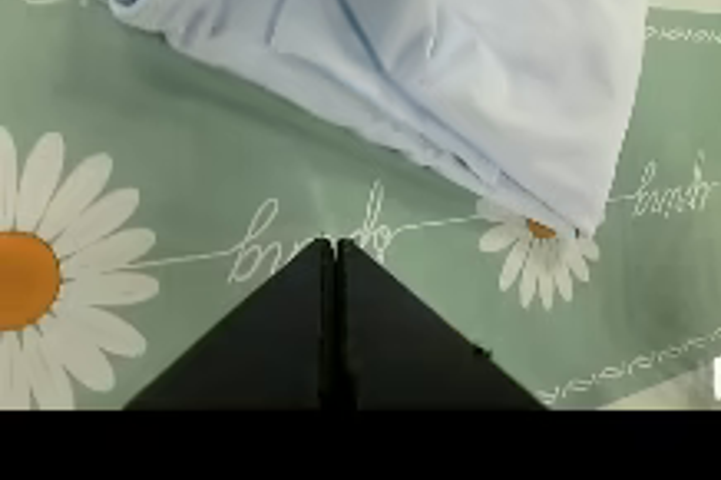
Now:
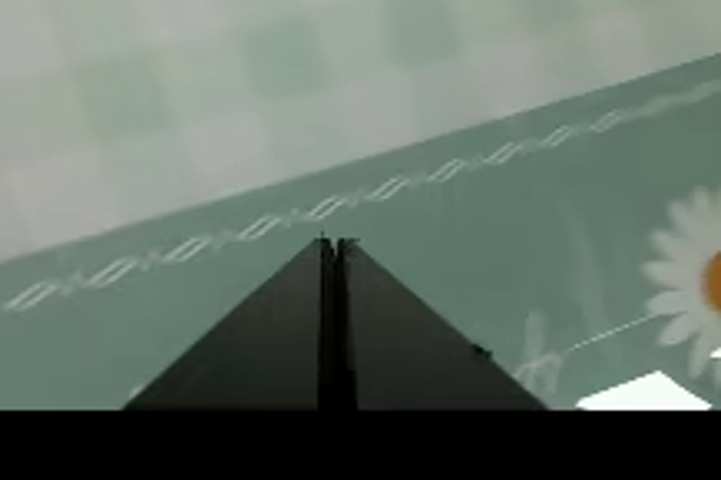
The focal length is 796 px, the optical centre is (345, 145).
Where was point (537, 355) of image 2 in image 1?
[388, 215]
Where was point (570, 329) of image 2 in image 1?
[421, 200]
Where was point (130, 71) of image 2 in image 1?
out of view
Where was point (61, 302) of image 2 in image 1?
out of view
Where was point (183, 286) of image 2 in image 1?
[40, 18]
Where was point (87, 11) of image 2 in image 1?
out of view
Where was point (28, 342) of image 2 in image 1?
out of view
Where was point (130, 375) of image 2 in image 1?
out of view
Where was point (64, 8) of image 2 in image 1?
out of view
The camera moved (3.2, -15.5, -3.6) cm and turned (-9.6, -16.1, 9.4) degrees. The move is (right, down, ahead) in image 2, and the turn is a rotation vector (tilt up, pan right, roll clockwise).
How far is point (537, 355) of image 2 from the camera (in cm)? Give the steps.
Match in image 1: (388, 215)
Lens distortion: small
Corrected for the turn = (388, 215) rotated by (9.6, 16.1, -9.4) degrees = (622, 54)
Shift in y = 54 − 355 = -301 px
Pixels from centre = 54 − 145 = -91 px
Depth = (focal length × move down − pixels from centre × move ahead) / shift = (796 × (-15.5) − (-91) × (-3.6)) / (-301) = (-12338 − 327.6) / (-301) = -12665.6 / (-301) = 42.1 cm
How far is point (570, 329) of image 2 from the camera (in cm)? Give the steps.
Match in image 1: (421, 200)
Lens distortion: small
Corrected for the turn = (421, 200) rotated by (9.6, 16.1, -9.4) degrees = (657, 31)
Shift in y = 31 − 329 = -298 px
Pixels from centre = 31 − 145 = -114 px
Depth = (focal length × move down − pixels from centre × move ahead) / shift = (796 × (-15.5) − (-114) × (-3.6)) / (-298) = (-12338 − 410.4) / (-298) = -12748.4 / (-298) = 42.8 cm
